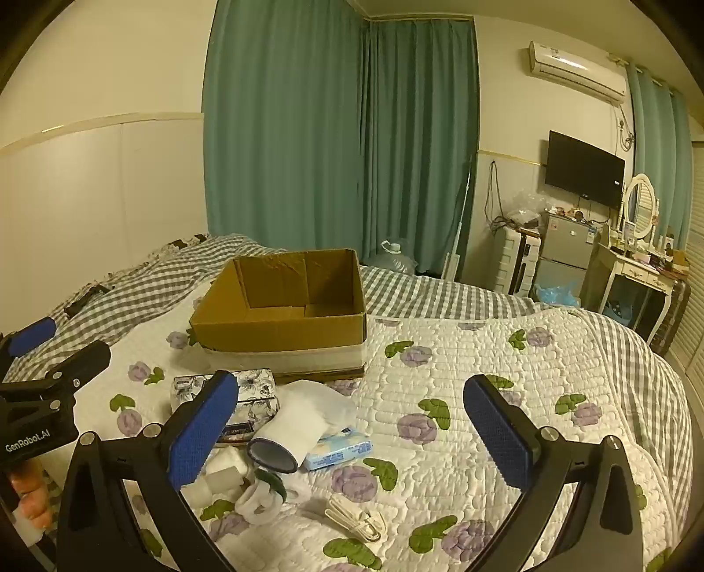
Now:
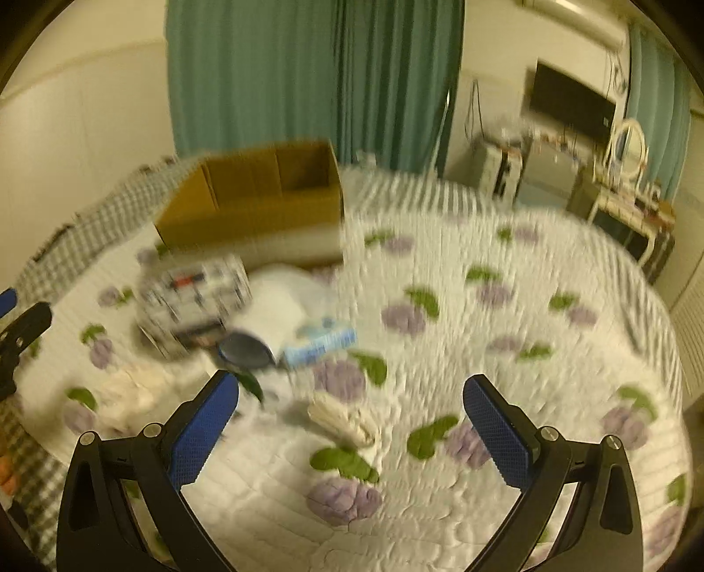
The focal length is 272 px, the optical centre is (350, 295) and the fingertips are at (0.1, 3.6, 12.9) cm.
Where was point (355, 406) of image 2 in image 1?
[366, 507]
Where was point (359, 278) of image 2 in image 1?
[378, 389]
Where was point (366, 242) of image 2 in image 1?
[386, 351]
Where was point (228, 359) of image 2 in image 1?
[255, 459]
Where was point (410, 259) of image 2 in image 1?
[427, 369]
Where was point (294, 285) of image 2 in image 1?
[318, 399]
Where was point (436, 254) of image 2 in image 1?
[451, 364]
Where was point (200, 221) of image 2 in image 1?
[232, 326]
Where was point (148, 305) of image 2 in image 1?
[179, 392]
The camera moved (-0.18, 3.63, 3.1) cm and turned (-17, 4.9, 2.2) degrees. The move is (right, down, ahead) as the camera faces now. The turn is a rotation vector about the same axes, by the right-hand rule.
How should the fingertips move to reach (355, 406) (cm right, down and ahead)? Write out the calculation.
Same point in image 1: (366, 507)
Lens distortion: too large to triangulate
Estimated depth ≈ 21.0 cm
Right of the camera ≈ 0.4 cm
Down from the camera ≈ 9.2 cm
Offset = (right, down, depth) − fingertips = (0.4, 9.2, 21.0) − (0.1, 3.6, 12.9) = (0.3, 5.6, 8.1) cm
Between the fingers? no
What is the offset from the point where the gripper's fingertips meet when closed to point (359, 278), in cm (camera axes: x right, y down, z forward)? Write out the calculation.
Same point in image 1: (378, 389)
Lens distortion: too large to triangulate
Estimated depth ≈ 32.7 cm
Right of the camera = (x − centre x) × depth ÷ focal length = (359 − 350) × 32.7 ÷ 272 = 1.1 cm
Down from the camera = (y − centre y) × depth ÷ focal length = (278 − 295) × 32.7 ÷ 272 = -2.0 cm
Offset = (right, down, depth) − fingertips = (1.1, -2.0, 32.7) − (0.1, 3.6, 12.9) = (1.0, -5.6, 19.8) cm
Between the fingers? no
